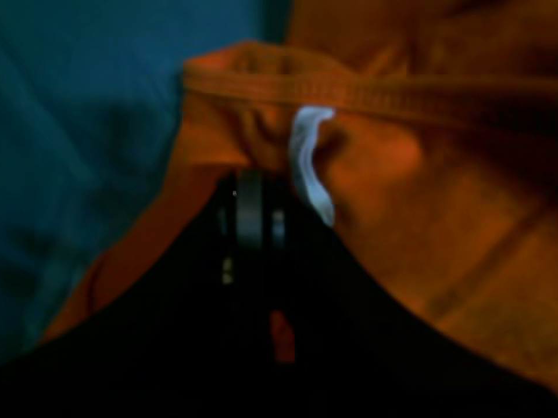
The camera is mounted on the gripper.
Operator: Where along the depth axis is pixel (125, 178), counting from the camera? Answer in a sentence.
Robot: The camera sees pixel (125, 178) at a depth of 17.4 cm.
Operator: Between pixel (45, 276) and pixel (14, 269), how far is it? Answer in a sentence.
Robot: The Euclidean distance from pixel (14, 269) to pixel (45, 276) measures 3.4 cm.
Operator: What distance separates pixel (53, 161) from pixel (39, 187)? Answer in a sentence.
Robot: The real-world distance between pixel (53, 161) and pixel (39, 187) is approximately 2.1 cm.
Operator: So how far away from us is pixel (53, 161) in this picture? Answer in a sentence.
Robot: By my estimate, pixel (53, 161) is 19.3 cm from the camera.
Operator: Give the depth of pixel (112, 198) relative to the camera. Answer in a sentence.
Robot: The image puts pixel (112, 198) at a depth of 17.7 cm.
Operator: Tell me how far into the scene pixel (45, 276) sits, measured from the camera. Answer in a sentence.
Robot: Seen from the camera, pixel (45, 276) lies at a depth of 19.1 cm.
Operator: Between pixel (125, 178) and pixel (33, 247), what's the distance? Answer in a sentence.
Robot: The actual distance between pixel (125, 178) and pixel (33, 247) is close to 8.7 cm.
